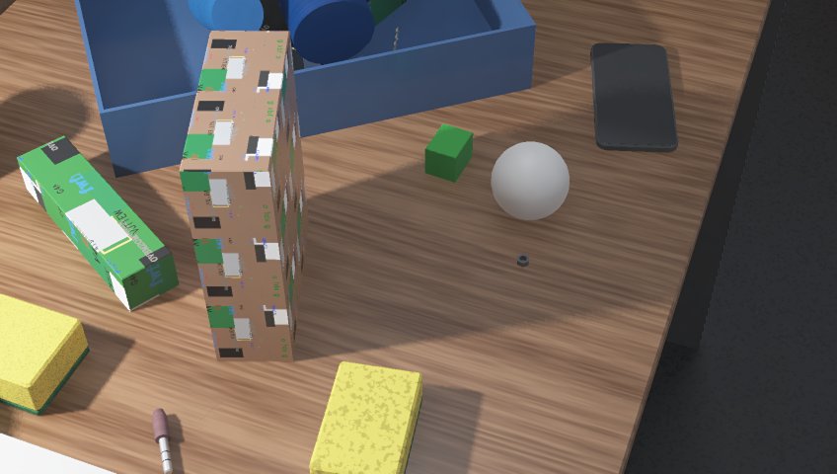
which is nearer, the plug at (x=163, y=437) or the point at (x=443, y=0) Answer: the plug at (x=163, y=437)
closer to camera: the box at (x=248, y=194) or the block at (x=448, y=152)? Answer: the box
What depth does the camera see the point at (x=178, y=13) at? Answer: 1260mm
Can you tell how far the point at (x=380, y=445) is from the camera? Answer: 850mm
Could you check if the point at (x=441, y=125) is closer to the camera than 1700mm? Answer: yes
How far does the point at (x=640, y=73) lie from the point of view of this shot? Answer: 1177mm
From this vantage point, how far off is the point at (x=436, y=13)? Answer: 1257mm
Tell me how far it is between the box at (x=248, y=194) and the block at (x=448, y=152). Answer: 292mm
